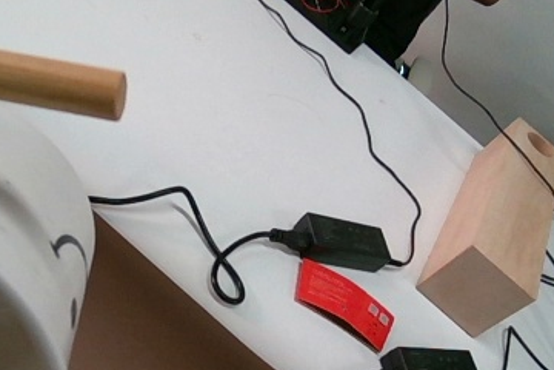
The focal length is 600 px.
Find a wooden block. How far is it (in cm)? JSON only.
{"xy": [482, 272], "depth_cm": 64.8}
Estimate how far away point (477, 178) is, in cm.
84.7
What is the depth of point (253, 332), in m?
0.549
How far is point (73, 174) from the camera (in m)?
0.180
